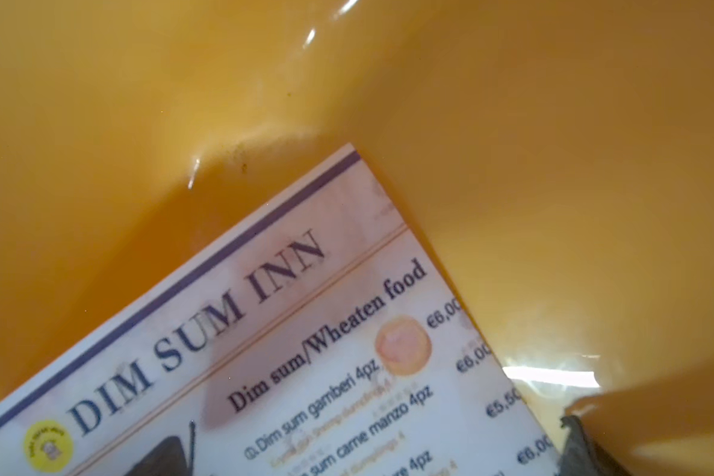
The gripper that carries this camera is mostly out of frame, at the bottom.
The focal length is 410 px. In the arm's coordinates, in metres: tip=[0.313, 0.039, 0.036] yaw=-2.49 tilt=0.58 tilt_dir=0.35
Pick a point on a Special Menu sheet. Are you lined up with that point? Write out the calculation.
Special Menu sheet: at (376, 466)
Where the gripper would land: (378, 455)
Offset right in the image ~ 0.000 m
Offset up in the image ~ -0.003 m
Image right, in the arm's axes = (cos(yaw), sin(yaw)) = (cos(-2.49), sin(-2.49)) = (-0.795, -0.606)
Image up, in the arm's axes = (-sin(yaw), cos(yaw)) = (0.606, -0.795)
Move = offset right * image right + offset up * image up = 0.000 * (-0.795, -0.606) + (-0.003) * (0.606, -0.795) = (-0.002, 0.002) m
Target = tip + move = (0.313, 0.039) + (-0.002, 0.002) = (0.311, 0.041) m
Distance to move = sqrt((-0.002)**2 + 0.002**2) = 0.003 m
Lined up (within 0.02 m)? 0.003 < 0.02, so yes
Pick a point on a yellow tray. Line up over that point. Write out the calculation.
Yellow tray: at (637, 79)
Where the gripper would land: (378, 455)
Offset right in the image ~ 0.039 m
Offset up in the image ~ 0.079 m
Image right, in the arm's axes = (cos(yaw), sin(yaw)) = (cos(-2.49), sin(-2.49)) = (-0.795, -0.606)
Image up, in the arm's axes = (-sin(yaw), cos(yaw)) = (0.606, -0.795)
Move = offset right * image right + offset up * image up = 0.039 * (-0.795, -0.606) + 0.079 * (0.606, -0.795) = (0.017, -0.086) m
Target = tip + move = (0.313, 0.039) + (0.017, -0.086) = (0.330, -0.047) m
Distance to move = sqrt(0.017**2 + (-0.086)**2) = 0.088 m
Lined up before the move (within 0.02 m)? 0.088 >= 0.02, so no
